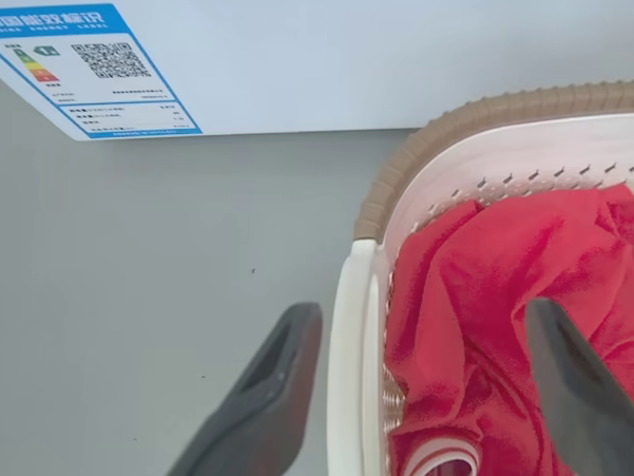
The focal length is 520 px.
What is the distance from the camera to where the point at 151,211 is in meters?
0.355

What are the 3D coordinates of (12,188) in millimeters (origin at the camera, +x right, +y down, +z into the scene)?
(-191, -32, 374)

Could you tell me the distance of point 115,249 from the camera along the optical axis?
35.2cm

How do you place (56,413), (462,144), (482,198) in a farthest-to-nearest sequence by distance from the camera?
(56,413)
(482,198)
(462,144)

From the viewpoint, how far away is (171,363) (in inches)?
12.94

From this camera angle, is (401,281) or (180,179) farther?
(180,179)

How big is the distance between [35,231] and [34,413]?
0.110 m

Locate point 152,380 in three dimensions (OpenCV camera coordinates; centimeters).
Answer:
(-9.4, 8.3, 32.8)

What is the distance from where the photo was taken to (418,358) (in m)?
0.204

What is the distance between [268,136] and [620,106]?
0.227 metres

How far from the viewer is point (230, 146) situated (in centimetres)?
35.8

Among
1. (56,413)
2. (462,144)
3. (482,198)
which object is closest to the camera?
(462,144)

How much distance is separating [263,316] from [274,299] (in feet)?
0.039

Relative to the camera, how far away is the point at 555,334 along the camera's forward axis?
0.083 meters

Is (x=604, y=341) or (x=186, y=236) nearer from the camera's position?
(x=604, y=341)

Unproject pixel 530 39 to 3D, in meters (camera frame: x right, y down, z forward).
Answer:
(0.101, -0.096, 0.233)

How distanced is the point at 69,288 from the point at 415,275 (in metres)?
0.232

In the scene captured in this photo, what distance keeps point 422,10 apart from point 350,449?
18.0 cm

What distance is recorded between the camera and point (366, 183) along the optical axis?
0.334 m

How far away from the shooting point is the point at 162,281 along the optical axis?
1.121 feet

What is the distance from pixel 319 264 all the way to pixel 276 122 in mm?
92

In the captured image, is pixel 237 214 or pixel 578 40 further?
pixel 237 214

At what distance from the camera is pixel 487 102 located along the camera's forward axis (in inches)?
7.39
